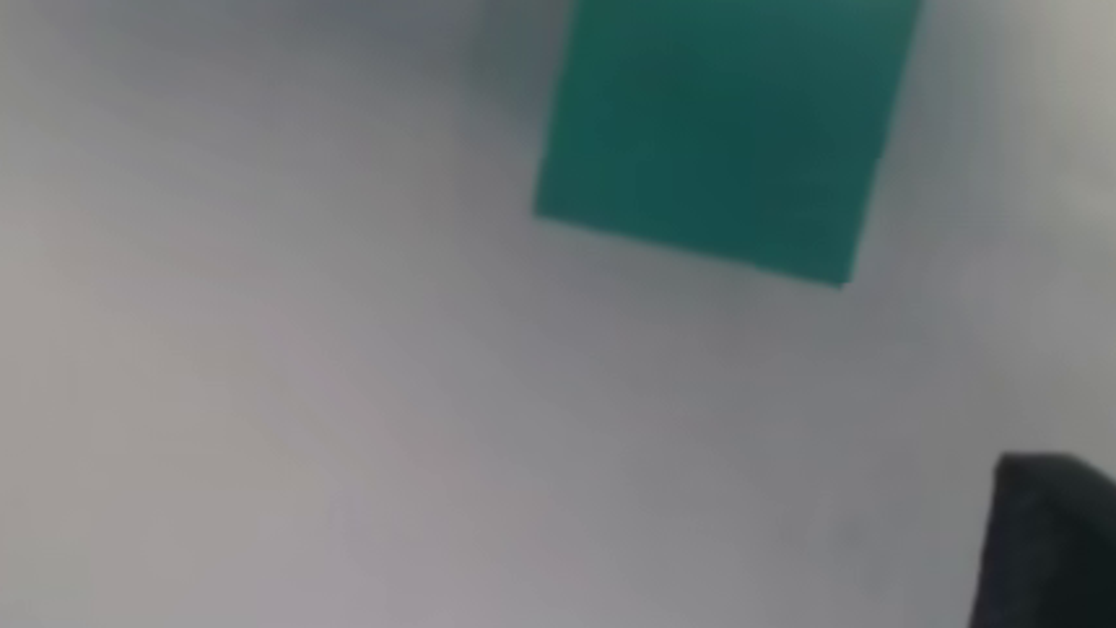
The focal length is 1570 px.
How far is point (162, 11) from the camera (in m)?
0.24
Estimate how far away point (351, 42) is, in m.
0.24
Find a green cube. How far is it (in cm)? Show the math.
Location: (727, 86)
Endpoints: (567, 39), (890, 116)
Span in the image = √((890 - 567)² + (116 - 39)²) = 332 px
True span ≈ 3.9 cm
Distance = focal length × true span / span in the image = 1570 × 3.9 / 332 = 18.4 cm
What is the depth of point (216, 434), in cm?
26.6
